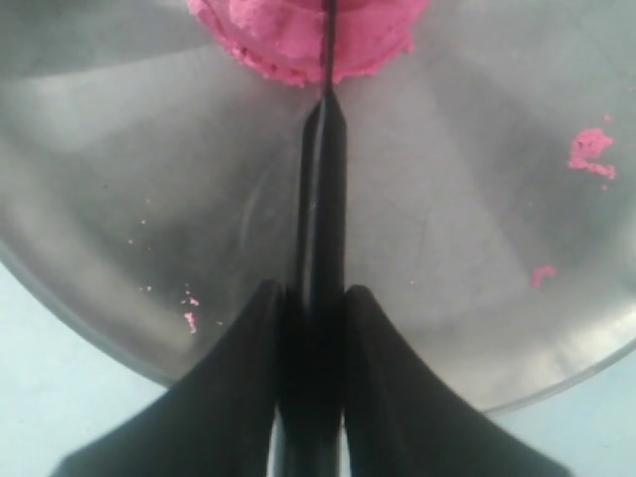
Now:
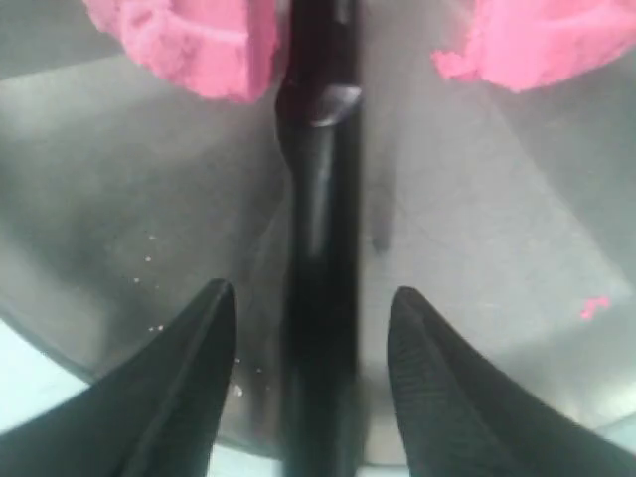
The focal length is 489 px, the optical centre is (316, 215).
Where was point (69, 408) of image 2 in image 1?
on the gripper
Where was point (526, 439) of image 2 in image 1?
on the gripper
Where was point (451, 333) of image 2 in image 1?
on the gripper
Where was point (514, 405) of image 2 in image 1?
on the gripper
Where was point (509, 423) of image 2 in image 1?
on the gripper
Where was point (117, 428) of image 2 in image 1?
on the gripper
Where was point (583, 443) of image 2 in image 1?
on the gripper
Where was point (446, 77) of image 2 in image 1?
moved
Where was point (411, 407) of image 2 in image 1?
on the gripper
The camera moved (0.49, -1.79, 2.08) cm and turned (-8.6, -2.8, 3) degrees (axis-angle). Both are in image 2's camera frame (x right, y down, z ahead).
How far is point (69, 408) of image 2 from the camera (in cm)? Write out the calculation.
Match in image 1: it moves with the camera, so can't triangulate
Depth by eye ≈ 7.0 cm
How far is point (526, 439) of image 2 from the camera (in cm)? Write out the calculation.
Match in image 1: it moves with the camera, so can't triangulate
Depth by eye ≈ 6.5 cm
